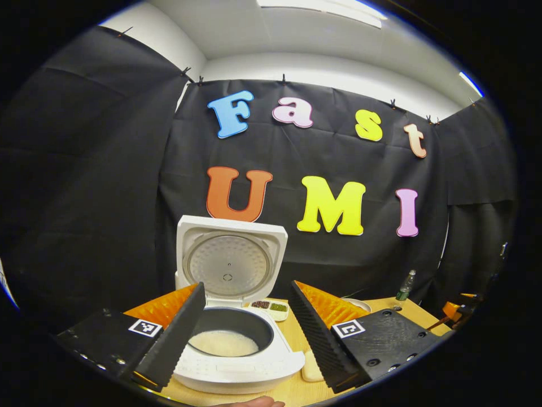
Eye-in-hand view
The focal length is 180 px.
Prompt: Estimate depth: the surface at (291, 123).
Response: Approx. 81.3 cm

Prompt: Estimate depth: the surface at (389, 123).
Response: Approx. 78.8 cm

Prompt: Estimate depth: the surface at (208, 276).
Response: Approx. 35.1 cm

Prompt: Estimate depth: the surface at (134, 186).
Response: Approx. 60.7 cm

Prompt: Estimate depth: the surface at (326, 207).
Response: Approx. 78.6 cm

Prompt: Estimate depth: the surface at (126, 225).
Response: Approx. 57.5 cm

